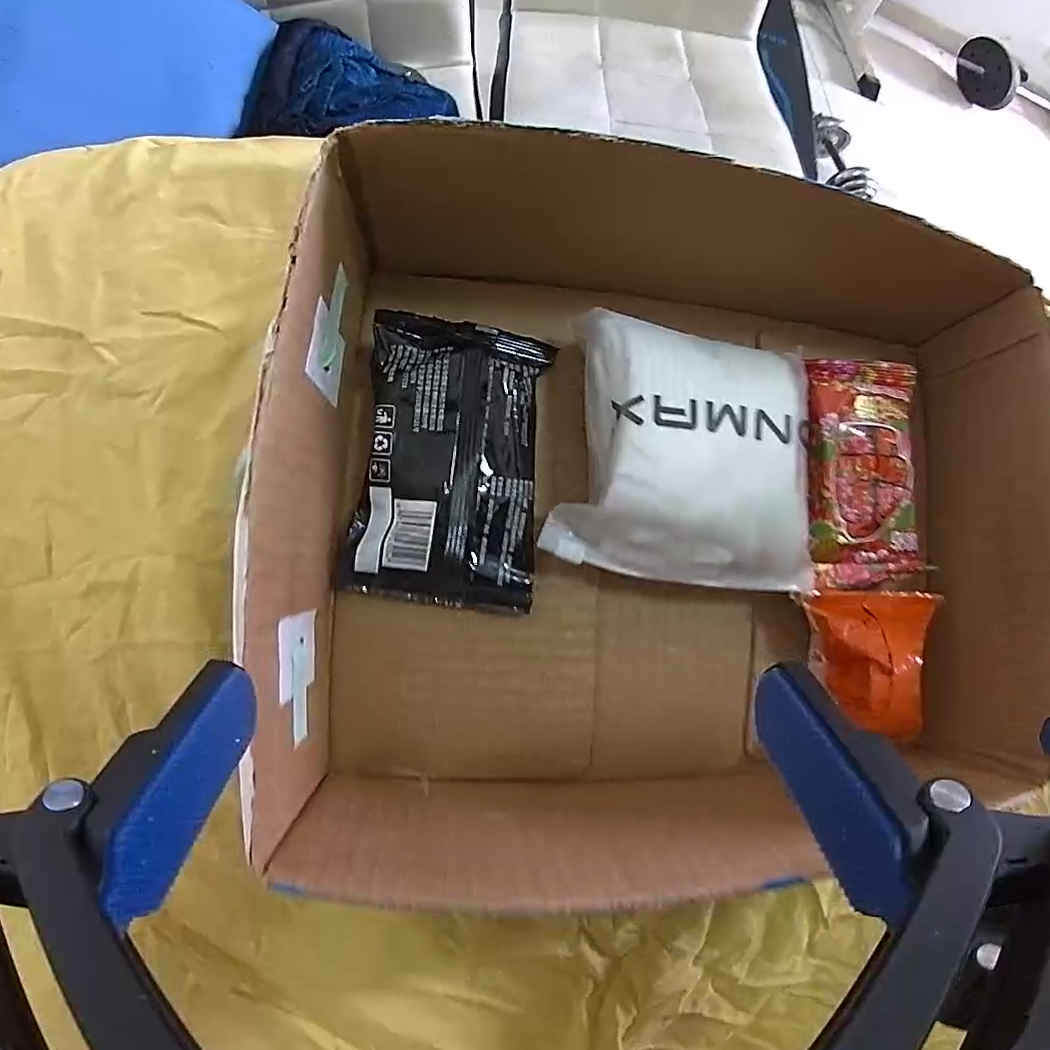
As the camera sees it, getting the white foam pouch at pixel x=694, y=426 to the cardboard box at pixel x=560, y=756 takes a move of 0.049 m left, 0.146 m down and 0.028 m forward.
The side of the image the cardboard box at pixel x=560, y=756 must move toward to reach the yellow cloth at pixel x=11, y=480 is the left.
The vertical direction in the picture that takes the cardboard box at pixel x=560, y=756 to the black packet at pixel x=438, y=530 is up.
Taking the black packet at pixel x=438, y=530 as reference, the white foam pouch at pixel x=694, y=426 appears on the right side in the photo.
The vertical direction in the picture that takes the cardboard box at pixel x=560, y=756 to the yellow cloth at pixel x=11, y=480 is up.
